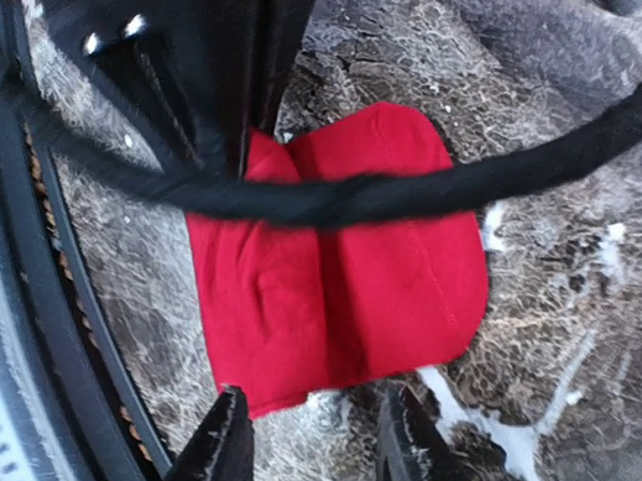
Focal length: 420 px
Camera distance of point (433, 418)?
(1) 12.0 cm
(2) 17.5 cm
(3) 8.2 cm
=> (1)
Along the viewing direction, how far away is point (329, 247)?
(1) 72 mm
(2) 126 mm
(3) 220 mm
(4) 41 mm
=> (2)
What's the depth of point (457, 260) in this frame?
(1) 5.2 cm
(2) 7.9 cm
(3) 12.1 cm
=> (3)
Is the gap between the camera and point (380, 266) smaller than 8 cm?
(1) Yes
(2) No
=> (2)
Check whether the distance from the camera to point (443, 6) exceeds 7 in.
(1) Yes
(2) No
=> (2)
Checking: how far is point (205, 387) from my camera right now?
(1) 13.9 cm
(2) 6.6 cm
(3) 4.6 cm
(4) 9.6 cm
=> (1)
